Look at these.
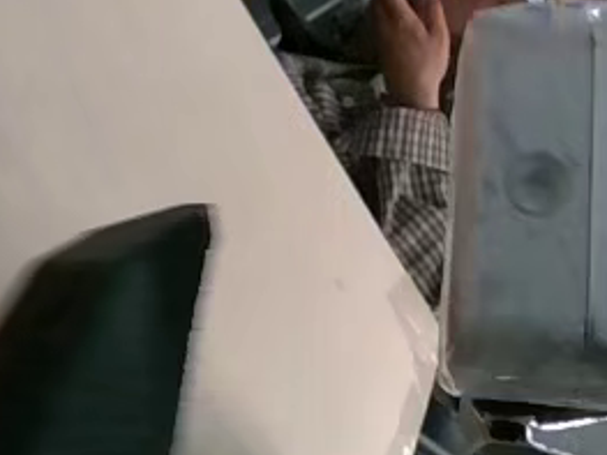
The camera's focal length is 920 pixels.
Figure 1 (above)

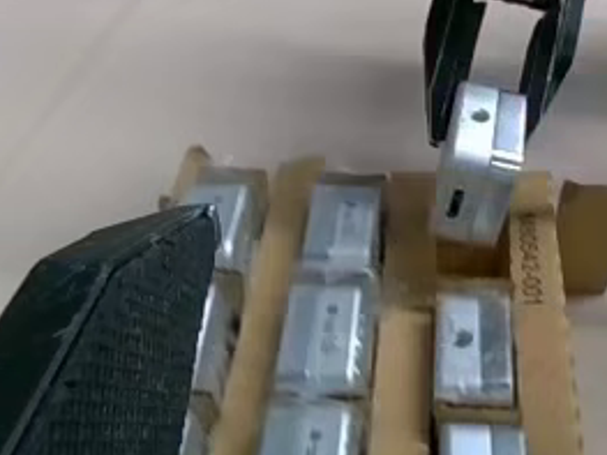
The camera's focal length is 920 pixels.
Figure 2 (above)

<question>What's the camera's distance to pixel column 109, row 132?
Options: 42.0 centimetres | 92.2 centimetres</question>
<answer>42.0 centimetres</answer>
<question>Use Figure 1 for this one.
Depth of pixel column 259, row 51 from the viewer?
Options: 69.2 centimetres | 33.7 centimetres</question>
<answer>69.2 centimetres</answer>
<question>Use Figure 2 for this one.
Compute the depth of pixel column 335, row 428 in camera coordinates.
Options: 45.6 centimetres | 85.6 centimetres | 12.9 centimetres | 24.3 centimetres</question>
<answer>24.3 centimetres</answer>
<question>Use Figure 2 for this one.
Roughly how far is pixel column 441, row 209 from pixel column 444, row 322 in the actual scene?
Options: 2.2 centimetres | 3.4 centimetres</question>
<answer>3.4 centimetres</answer>
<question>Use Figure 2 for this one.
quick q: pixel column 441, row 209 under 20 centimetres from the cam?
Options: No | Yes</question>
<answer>No</answer>
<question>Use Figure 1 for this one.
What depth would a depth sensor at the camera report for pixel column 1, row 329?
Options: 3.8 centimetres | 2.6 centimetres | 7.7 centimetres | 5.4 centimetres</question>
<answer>7.7 centimetres</answer>
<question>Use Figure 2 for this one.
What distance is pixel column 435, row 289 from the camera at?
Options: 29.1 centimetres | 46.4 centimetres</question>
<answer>29.1 centimetres</answer>
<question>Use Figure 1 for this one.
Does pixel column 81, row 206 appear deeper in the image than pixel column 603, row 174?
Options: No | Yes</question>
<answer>Yes</answer>
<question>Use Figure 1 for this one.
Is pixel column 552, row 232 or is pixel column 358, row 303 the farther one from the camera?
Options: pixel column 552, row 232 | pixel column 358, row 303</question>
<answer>pixel column 358, row 303</answer>
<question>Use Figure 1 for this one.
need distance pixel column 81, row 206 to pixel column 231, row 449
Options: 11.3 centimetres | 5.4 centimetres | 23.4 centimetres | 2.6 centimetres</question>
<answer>11.3 centimetres</answer>
